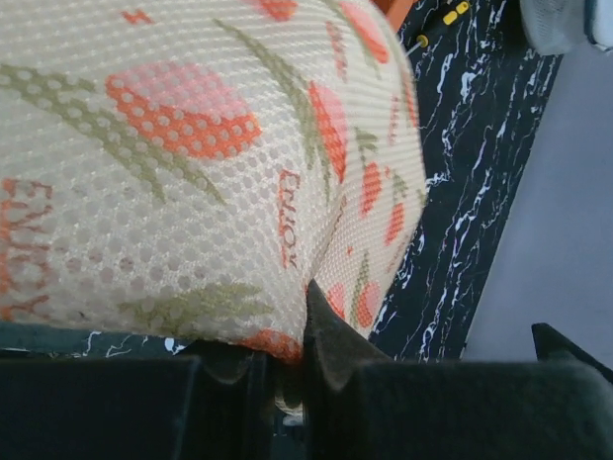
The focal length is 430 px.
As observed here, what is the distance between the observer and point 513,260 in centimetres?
75.4

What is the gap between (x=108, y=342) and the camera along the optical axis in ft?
1.103

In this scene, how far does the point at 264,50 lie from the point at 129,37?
32 mm

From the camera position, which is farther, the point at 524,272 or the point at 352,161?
the point at 524,272

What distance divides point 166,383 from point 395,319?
57.5 centimetres

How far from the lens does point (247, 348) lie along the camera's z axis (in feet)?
0.279

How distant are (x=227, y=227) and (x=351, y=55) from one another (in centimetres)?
8.0

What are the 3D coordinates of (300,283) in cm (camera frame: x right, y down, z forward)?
(-0.2, 1.2, 9.9)

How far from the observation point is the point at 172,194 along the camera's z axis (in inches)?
3.06

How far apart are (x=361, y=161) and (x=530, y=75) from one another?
2.181 ft

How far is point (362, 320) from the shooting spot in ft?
0.641

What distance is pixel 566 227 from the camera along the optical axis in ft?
2.341

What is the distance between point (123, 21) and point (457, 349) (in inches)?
28.84

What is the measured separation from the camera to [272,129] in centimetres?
9.2

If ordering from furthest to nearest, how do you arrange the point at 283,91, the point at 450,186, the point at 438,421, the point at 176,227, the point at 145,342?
the point at 450,186
the point at 145,342
the point at 283,91
the point at 176,227
the point at 438,421

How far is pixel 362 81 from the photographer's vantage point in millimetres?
140

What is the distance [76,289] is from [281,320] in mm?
40

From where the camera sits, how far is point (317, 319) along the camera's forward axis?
0.103 m

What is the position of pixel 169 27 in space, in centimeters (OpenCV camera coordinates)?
(-2.8, -4.1, 8.5)

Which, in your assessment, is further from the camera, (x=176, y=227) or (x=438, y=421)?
(x=176, y=227)

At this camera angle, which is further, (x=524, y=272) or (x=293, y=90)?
(x=524, y=272)

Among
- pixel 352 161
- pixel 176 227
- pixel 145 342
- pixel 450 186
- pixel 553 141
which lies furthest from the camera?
pixel 553 141

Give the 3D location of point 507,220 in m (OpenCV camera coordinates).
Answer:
(0.340, -0.017, 0.731)
